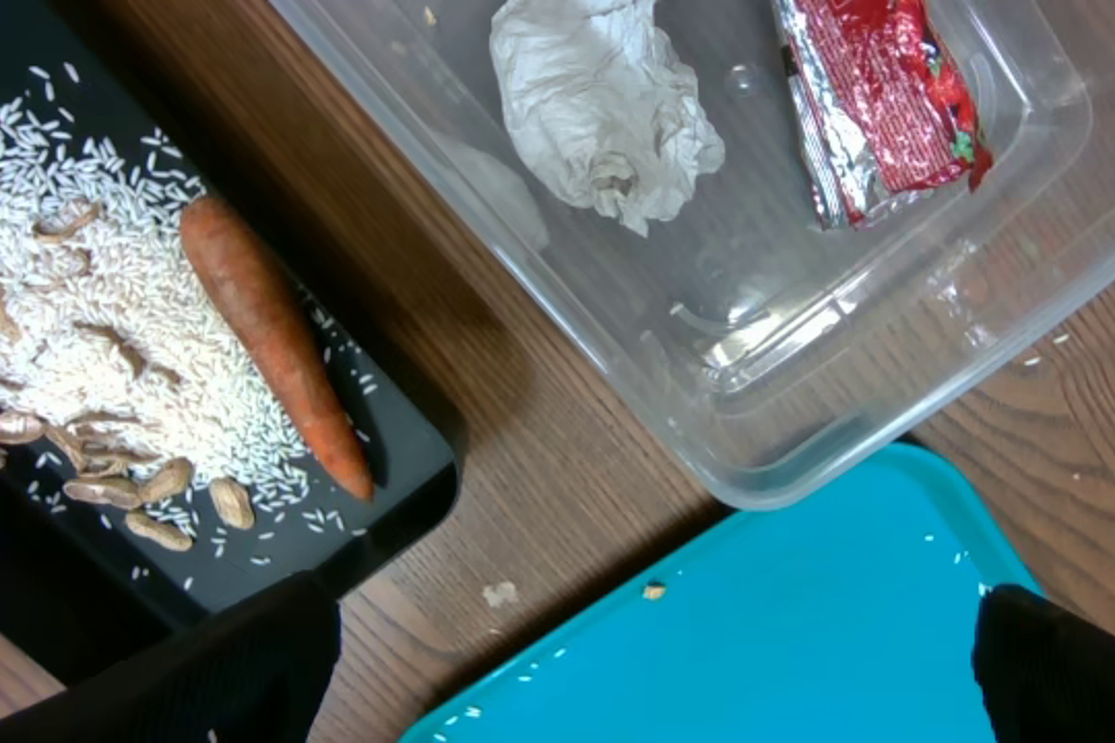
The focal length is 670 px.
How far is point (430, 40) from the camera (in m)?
0.243
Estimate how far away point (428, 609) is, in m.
0.304
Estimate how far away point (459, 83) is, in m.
0.247
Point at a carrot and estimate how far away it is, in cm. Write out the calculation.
Position in the image: (228, 254)
Edges: (194, 203), (373, 489)
Apparent size = sqrt((373 - 194)**2 + (489 - 203)**2) = 337 px
Actual size ~ 12.4 cm
Distance = focal length * actual size / apparent size = 670 * 12.4 / 337 = 24.7 cm
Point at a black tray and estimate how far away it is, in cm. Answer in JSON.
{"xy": [93, 599], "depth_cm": 28.2}
